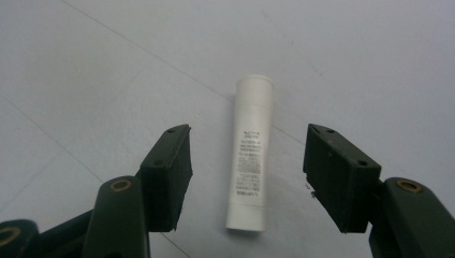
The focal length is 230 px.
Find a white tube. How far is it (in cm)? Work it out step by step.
Location: (249, 154)
Edge pixels: (245, 231), (256, 75)
Size in the image = sqrt((256 - 245)**2 + (231 - 75)**2) = 156 px
Real size ~ 8.9 cm
Distance from the camera = focal length * real size / size in the image = 230 * 8.9 / 156 = 13.1 cm
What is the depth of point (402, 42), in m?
0.18
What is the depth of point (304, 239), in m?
0.13
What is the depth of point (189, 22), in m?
0.20
